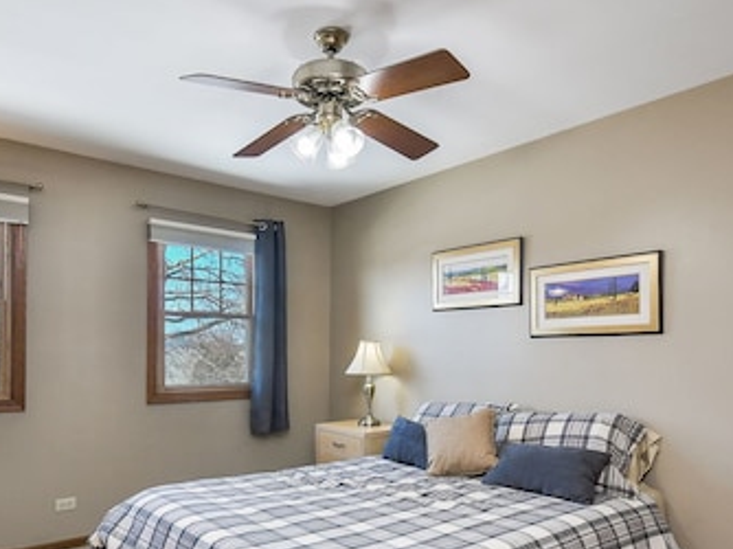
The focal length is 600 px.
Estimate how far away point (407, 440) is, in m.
3.65
